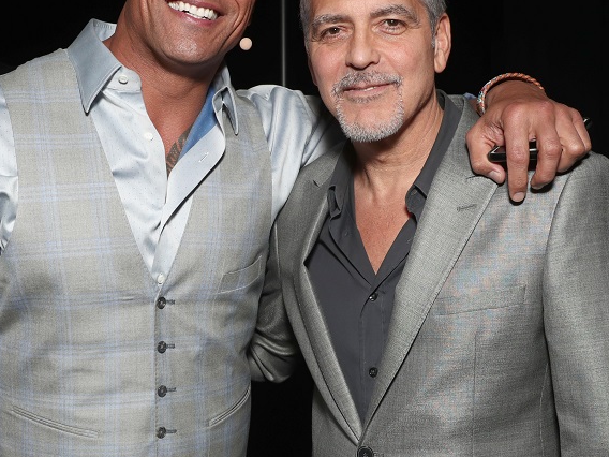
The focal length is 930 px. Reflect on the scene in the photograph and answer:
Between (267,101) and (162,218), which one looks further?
(267,101)

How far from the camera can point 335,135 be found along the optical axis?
205cm

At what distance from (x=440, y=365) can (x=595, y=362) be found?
0.25 metres

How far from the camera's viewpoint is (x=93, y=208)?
1615 mm

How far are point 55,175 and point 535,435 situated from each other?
95 centimetres

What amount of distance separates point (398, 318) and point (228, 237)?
360mm

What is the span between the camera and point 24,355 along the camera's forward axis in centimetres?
165

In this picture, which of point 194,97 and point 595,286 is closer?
point 595,286

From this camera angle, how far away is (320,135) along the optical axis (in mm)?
2059

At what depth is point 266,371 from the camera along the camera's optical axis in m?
2.09

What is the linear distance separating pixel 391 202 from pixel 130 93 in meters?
0.55

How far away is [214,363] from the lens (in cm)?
174

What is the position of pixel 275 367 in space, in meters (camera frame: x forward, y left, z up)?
(2.08, 0.07, -0.31)

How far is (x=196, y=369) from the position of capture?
1.70 meters

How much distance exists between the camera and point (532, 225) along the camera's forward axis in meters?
1.55

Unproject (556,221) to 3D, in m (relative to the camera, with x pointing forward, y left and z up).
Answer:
(1.53, -0.41, 0.01)

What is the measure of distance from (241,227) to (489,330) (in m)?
0.50

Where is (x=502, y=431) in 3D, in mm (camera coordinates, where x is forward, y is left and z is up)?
(1603, -335, -343)

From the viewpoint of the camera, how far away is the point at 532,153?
159 cm

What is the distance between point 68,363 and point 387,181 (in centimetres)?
70
